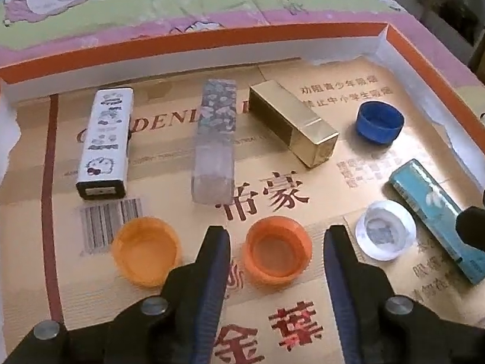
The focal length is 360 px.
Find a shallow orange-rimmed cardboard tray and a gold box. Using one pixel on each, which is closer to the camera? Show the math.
Shallow orange-rimmed cardboard tray: at (189, 56), depth ≈ 23.7 cm
Gold box: at (295, 124), depth ≈ 19.8 cm
Comparison: 19.8 < 23.7
Answer: gold box
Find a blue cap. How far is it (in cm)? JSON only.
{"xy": [379, 124], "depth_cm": 23.1}
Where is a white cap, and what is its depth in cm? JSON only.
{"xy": [385, 230], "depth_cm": 17.6}
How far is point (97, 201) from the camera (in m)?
0.164
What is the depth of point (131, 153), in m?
0.190
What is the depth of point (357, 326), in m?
0.074
